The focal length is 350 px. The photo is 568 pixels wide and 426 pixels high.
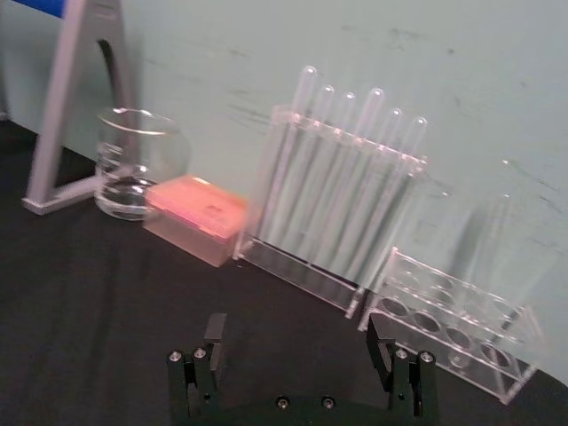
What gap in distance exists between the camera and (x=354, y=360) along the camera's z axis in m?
0.33

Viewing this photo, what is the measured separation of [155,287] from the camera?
1.128 ft

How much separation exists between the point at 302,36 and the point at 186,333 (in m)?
0.32

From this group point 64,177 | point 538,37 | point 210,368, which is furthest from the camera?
point 64,177

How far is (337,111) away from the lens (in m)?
0.38

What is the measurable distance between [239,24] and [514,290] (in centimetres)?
42.7

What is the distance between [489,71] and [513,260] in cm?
19.6

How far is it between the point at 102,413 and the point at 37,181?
27.4 centimetres

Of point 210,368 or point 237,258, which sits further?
point 237,258

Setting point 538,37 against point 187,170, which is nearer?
point 538,37

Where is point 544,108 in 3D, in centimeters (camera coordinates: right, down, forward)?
(24.0, -9.5, 31.6)

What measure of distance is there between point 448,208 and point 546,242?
0.323 ft

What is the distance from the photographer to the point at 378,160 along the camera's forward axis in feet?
1.24

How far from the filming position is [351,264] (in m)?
0.44

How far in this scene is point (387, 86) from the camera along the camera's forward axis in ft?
1.18

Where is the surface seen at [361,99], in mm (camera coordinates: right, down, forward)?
(85, -121, 372)

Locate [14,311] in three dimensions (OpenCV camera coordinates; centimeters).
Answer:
(-21.4, 7.9, 27.7)

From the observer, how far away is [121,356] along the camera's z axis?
10.58 inches

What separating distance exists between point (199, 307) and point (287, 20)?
0.31 metres

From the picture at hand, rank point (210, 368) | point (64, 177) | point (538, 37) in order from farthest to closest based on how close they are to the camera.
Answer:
point (64, 177)
point (538, 37)
point (210, 368)

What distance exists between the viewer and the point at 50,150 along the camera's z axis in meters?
0.37

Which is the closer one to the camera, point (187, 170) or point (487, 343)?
point (487, 343)

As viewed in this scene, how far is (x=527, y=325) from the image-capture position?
0.37 meters
